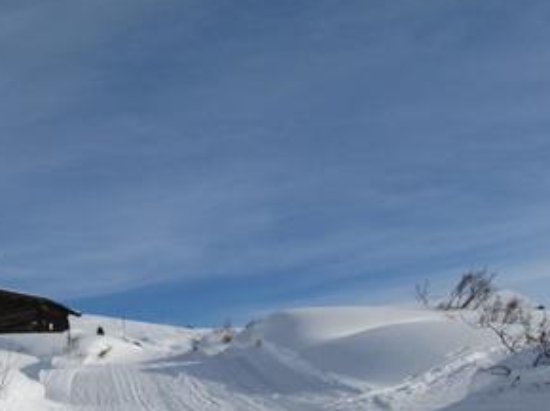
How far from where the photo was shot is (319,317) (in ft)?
88.9

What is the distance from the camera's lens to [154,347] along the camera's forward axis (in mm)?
47491

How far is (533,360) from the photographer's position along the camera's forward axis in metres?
10.4

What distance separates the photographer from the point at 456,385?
14.5 m

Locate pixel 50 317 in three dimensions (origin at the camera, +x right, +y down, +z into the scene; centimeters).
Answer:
(-1588, 794, 4484)

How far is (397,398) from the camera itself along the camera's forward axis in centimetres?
1348

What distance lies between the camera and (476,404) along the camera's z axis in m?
9.34

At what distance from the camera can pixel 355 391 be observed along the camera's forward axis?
1482 cm

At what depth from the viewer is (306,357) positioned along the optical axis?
66.9 ft

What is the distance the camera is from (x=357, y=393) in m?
14.6
